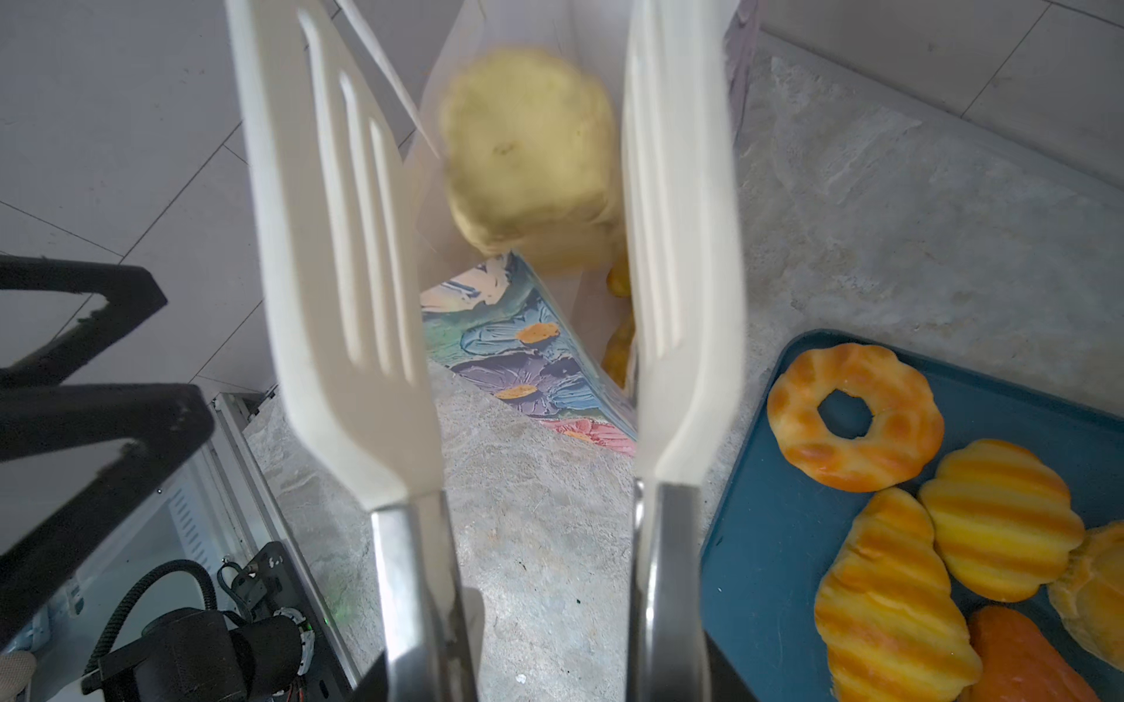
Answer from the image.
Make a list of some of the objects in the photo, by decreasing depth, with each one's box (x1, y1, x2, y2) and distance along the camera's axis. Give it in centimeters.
blue tray: [702, 331, 1124, 702], 30.5 cm
striped round bread: [767, 343, 944, 492], 27.5 cm
yellow round bread: [814, 488, 982, 702], 23.9 cm

